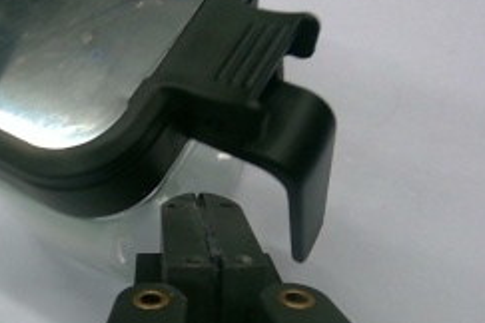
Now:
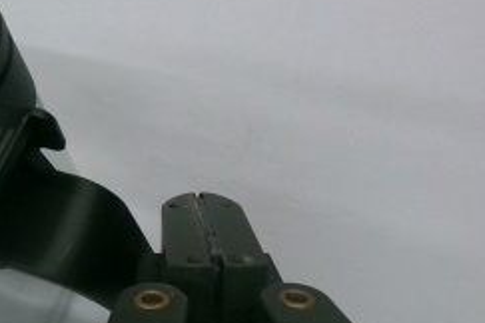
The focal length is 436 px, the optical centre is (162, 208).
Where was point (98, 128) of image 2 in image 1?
hidden
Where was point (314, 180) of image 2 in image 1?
[468, 149]
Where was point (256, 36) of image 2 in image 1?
[414, 10]
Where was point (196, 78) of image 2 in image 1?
[350, 45]
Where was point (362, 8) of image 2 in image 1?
out of view
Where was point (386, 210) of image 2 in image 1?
out of view
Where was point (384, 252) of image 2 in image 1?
out of view
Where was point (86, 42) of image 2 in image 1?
hidden
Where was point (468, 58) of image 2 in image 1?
out of view
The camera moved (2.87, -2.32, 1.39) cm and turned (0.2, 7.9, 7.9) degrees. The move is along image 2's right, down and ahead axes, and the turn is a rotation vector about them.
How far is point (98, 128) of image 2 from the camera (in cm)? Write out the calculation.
Same point in image 1: hidden, so can't triangulate
Depth ≈ 16.8 cm
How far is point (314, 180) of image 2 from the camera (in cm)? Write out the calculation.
Same point in image 1: (468, 149)
Lens distortion: small
With the camera's turn undone = (468, 149) rotated by (-0.2, -7.9, -7.9) degrees = (376, 121)
Shift in x = 376 − 314 = 62 px
Pixels from centre = 376 − 162 = 214 px
Depth = (focal length × move right − pixels from centre × move ahead) / shift = (436 × 2.87 − 214 × 1.39) / 62 = (1251.32 − 297.46) / 62 = 953.86 / 62 = 15.4 cm
